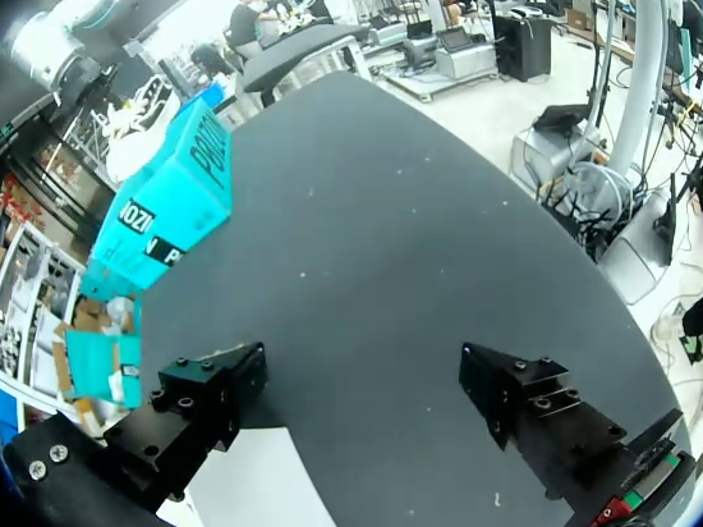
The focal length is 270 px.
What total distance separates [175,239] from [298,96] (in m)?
0.495

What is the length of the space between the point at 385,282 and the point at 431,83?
1.955m

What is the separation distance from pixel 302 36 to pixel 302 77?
0.978 m

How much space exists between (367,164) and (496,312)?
0.270m

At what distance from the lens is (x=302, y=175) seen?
1.381 ft

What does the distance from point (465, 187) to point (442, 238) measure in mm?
78

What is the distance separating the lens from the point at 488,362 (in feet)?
0.266

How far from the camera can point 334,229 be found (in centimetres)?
33.8

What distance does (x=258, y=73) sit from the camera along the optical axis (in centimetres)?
109.2

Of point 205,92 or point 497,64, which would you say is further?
point 497,64

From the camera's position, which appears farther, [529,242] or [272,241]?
[272,241]

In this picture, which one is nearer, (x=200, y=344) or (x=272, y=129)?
(x=200, y=344)

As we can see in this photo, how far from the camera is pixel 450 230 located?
276 mm

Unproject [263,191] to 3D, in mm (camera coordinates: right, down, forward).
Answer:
(-153, -125, 442)

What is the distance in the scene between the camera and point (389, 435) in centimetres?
20.2

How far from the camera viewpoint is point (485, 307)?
22.6 cm

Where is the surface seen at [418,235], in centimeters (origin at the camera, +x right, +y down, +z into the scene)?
(7.3, -3.0, 28.8)

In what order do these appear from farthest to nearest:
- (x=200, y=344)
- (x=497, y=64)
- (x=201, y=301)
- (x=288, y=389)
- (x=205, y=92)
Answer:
1. (x=497, y=64)
2. (x=205, y=92)
3. (x=201, y=301)
4. (x=200, y=344)
5. (x=288, y=389)

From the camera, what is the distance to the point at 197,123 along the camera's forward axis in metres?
0.450

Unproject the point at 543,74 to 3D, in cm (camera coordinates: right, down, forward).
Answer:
(159.7, -157.3, 140.1)

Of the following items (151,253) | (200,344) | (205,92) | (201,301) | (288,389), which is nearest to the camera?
(288,389)

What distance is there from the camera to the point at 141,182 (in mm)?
567
